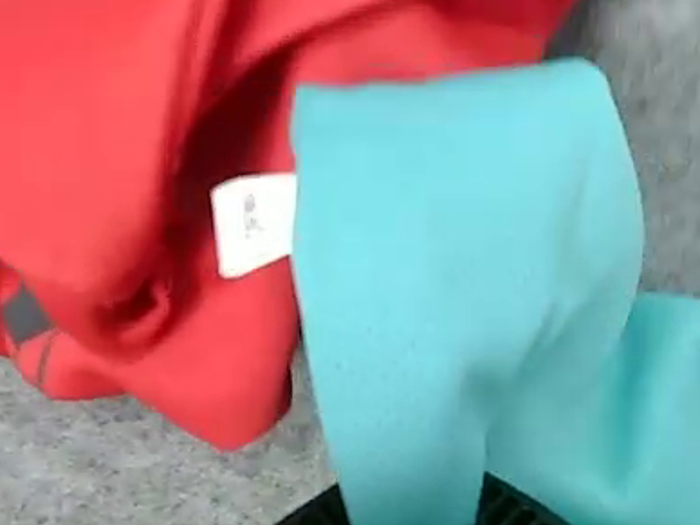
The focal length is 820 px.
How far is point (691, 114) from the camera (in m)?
0.167
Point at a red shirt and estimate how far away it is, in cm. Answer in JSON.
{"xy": [112, 47], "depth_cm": 11.2}
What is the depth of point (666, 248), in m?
0.175
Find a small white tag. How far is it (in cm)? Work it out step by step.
Position in the image: (253, 208)
Endpoints: (254, 175), (254, 269)
Size in the image = 269 - 175 = 94 px
Real size ~ 1.5 cm
Depth = focal length * real size / size in the image = 820 * 1.5 / 94 = 13.1 cm
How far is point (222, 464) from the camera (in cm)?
18.8
